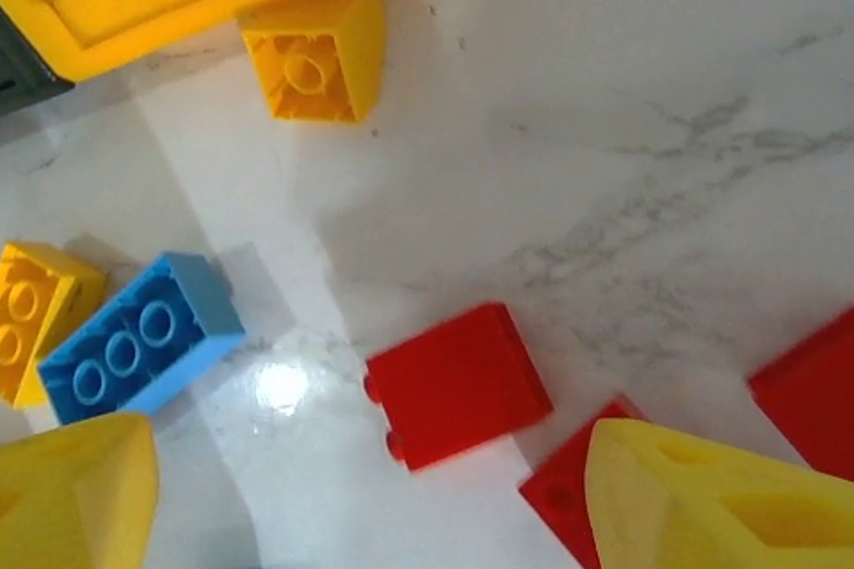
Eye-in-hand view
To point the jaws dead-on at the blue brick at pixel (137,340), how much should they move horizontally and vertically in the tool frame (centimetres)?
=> To line the gripper up with the blue brick at pixel (137,340) in its own frame, it should move 7.2 cm left and 6.1 cm down.
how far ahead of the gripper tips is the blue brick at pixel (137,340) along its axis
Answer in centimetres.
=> Along where the gripper points, the separation between its tips and the blue brick at pixel (137,340) is 10.4 cm.
